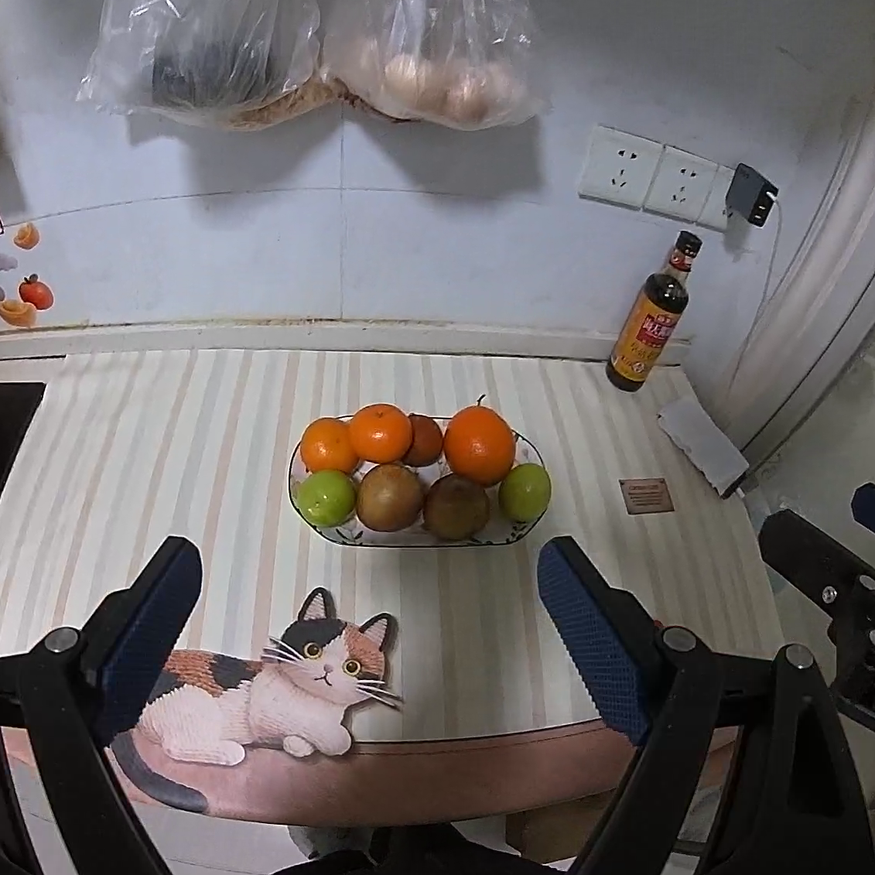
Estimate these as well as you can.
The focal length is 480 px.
The green apple at pixel [326, 496] is roughly 2 inches across.
The orange at pixel [383, 432] is approximately 2 inches in width.
Measured in 3D, the distance from the green apple at pixel [326, 496] to the brown fruit at pixel [387, 503] is 2 inches.
Judging by eye, the green apple at pixel [326, 496] is 17 inches from the camera.
